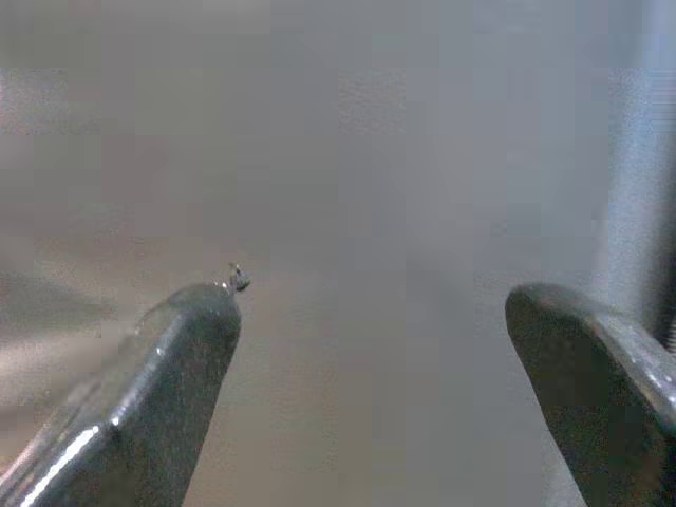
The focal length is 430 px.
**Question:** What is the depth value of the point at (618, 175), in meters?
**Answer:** 0.155

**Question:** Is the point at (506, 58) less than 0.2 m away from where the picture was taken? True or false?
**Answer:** True

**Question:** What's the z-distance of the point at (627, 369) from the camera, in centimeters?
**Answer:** 6.3

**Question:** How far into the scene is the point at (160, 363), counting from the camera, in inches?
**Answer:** 2.5

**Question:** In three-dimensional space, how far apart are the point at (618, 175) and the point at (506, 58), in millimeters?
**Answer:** 60

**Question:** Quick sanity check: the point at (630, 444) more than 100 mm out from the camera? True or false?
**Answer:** False

